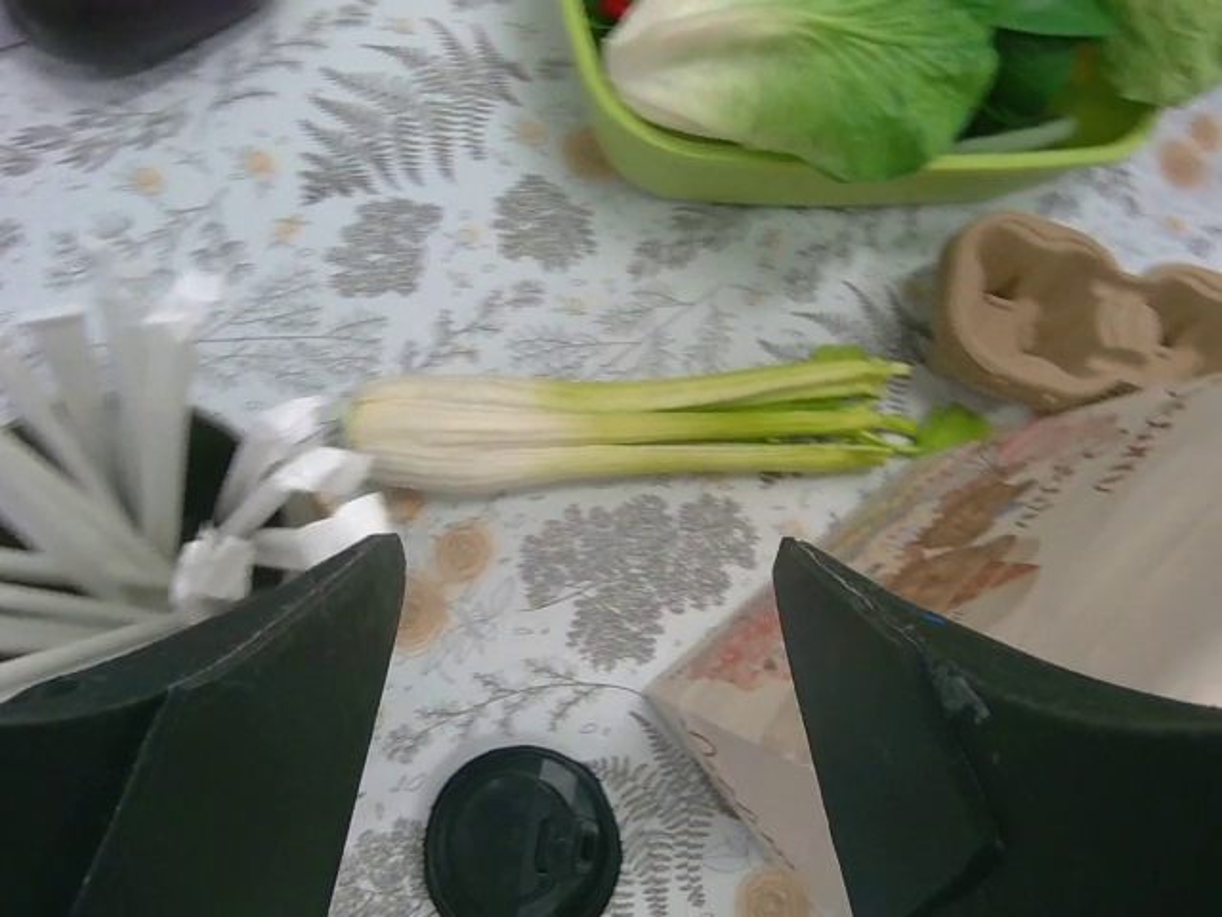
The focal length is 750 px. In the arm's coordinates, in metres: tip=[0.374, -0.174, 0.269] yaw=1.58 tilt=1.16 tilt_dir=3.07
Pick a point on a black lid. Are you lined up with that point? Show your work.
Black lid: pixel (524, 835)
Going straight down, the gripper lands at: (503, 626)
Offset right in the picture ≈ 0.013 m
Offset up in the picture ≈ -0.098 m
Picture right, in the arm's axes = (cos(yaw), sin(yaw)) = (cos(1.58), sin(1.58)) = (-0.009, 1.000)
Picture up, in the arm's axes = (-sin(yaw), cos(yaw)) = (-1.000, -0.009)
Move = offset right × picture right + offset up × picture up = 0.013 × (-0.009, 1.000) + (-0.098) × (-1.000, -0.009) = (0.098, 0.014) m
New position = tip + move = (0.374, -0.174) + (0.098, 0.014) = (0.472, -0.160) m
Distance to move = √(0.098² + 0.014²) = 0.099 m
Lined up (within 0.02 m)? 0.099 ≥ 0.02, so no
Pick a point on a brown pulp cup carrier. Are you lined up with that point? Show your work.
Brown pulp cup carrier: pixel (1041, 323)
Going straight down, the gripper lands at: (503, 626)
Offset right in the picture ≈ 0.313 m
Offset up in the picture ≈ 0.182 m
Picture right, in the arm's axes = (cos(yaw), sin(yaw)) = (cos(1.58), sin(1.58)) = (-0.009, 1.000)
Picture up, in the arm's axes = (-sin(yaw), cos(yaw)) = (-1.000, -0.009)
Move = offset right × picture right + offset up × picture up = 0.313 × (-0.009, 1.000) + 0.182 × (-1.000, -0.009) = (-0.185, 0.311) m
New position = tip + move = (0.374, -0.174) + (-0.185, 0.311) = (0.189, 0.137) m
Distance to move = √((-0.185)² + 0.311²) = 0.362 m
Lined up (within 0.02 m)? 0.362 ≥ 0.02, so no
